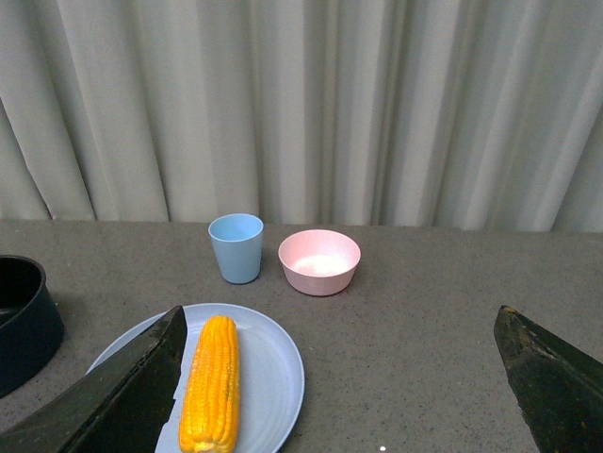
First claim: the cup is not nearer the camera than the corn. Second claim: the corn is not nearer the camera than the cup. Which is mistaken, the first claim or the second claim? The second claim
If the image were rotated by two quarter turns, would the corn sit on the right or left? Right
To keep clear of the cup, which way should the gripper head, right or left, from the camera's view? Right
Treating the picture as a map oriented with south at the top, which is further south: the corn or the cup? The cup
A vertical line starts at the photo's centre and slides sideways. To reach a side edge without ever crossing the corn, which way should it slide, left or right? Right
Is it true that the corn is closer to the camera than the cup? Yes
